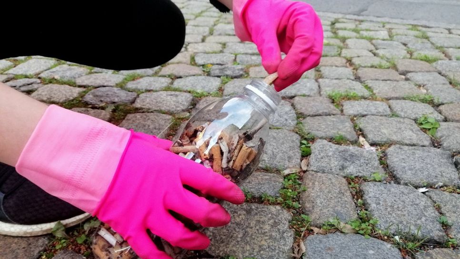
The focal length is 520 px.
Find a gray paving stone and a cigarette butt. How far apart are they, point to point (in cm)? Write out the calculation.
Gray paving stone: at (403, 210), depth ≈ 56.7 cm
Cigarette butt: at (216, 158), depth ≈ 49.5 cm
Offset in the image plane ≈ 21.0 cm
Depth offset = 56.7 - 49.5 = 7.2 cm
Total distance = sqrt(offset in the image plane^2 + depth offset^2) = sqrt(21.0^2 + 7.2^2) = 22.2 cm
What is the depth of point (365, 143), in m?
0.69
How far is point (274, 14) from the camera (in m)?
0.62
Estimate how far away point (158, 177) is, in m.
0.44
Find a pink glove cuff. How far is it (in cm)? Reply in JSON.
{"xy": [73, 156], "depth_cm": 43.2}
